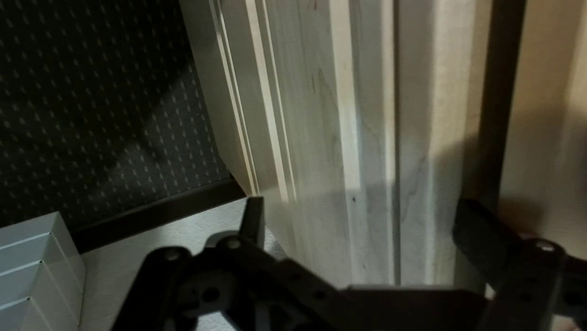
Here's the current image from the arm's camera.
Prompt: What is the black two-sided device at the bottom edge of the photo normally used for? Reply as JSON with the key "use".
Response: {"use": "gripping and holding objects"}

Prompt: The point at [104, 162]: less than 200 cm from camera?
Response: yep

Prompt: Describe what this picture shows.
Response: A black gripper is in front of a pale wooden panelled surface, with a dark patterned surface at the upper left and a white ridged object at the lower left.

Prompt: Could you estimate how far the point at [334, 281] is from the camera in cm? Number only.
Response: 30.8

Prompt: What's the depth to the spot at pixel [453, 91] in cm? Number only.
Response: 14.2

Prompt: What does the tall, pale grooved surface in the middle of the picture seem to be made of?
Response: Light-coloured wood

